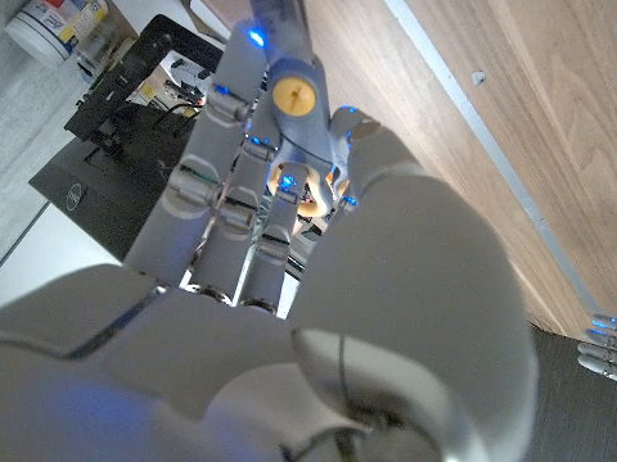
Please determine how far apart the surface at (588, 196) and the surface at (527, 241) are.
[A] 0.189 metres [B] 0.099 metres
[A]
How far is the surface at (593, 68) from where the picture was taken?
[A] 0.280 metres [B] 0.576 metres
[A]
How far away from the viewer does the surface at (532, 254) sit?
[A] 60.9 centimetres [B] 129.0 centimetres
[A]
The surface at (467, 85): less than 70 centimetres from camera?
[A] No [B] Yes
[B]
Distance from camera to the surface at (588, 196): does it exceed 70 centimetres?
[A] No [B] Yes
[A]
